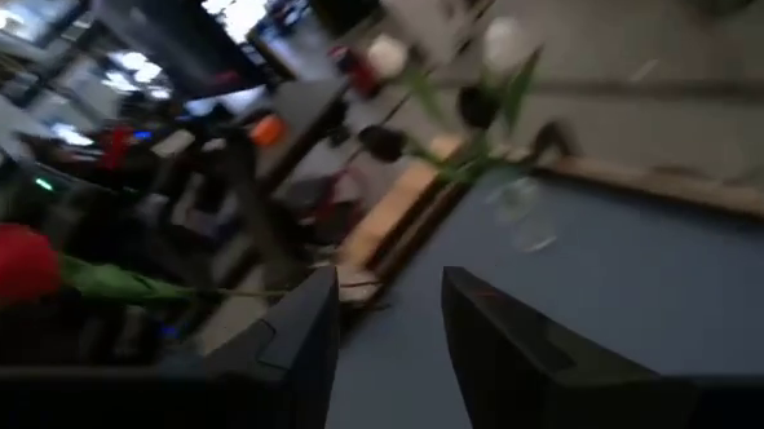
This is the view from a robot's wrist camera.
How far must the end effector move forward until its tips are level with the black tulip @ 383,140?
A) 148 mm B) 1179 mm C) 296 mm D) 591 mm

C)

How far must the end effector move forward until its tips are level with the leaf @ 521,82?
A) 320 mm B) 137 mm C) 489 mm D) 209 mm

A)

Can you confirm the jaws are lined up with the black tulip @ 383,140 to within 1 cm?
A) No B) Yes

A)

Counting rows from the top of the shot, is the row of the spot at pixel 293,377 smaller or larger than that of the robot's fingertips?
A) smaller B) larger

B)

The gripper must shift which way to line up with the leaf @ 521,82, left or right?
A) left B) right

B)

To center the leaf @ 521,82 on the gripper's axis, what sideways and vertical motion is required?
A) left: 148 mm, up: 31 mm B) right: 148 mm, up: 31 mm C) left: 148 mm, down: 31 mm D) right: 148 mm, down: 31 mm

B)

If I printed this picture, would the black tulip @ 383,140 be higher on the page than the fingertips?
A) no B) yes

B)

